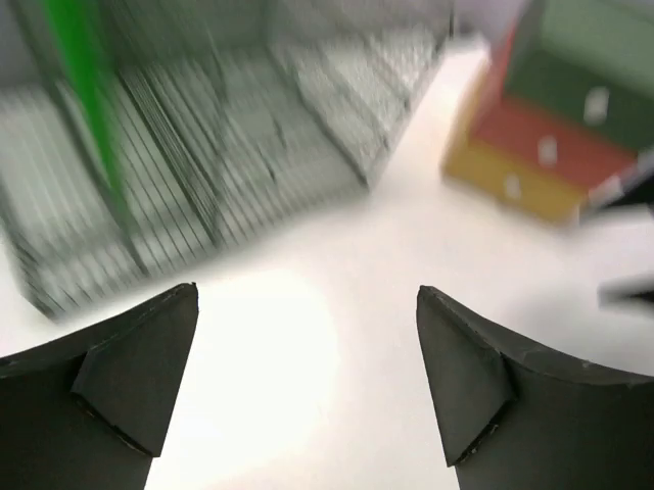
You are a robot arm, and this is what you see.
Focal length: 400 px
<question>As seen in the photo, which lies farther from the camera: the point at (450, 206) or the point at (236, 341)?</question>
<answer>The point at (450, 206), by depth.</answer>
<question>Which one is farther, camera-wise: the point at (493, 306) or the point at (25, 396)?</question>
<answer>That would be the point at (493, 306).</answer>
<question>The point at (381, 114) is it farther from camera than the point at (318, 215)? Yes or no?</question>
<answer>Yes.</answer>
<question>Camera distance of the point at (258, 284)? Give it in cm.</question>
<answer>Depth: 43 centimeters.</answer>
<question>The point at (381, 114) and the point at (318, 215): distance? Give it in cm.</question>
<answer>Roughly 22 centimeters.</answer>
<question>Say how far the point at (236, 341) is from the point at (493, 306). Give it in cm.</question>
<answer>That's roughly 31 centimeters.</answer>
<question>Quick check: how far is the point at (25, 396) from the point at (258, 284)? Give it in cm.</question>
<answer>About 37 centimeters apart.</answer>
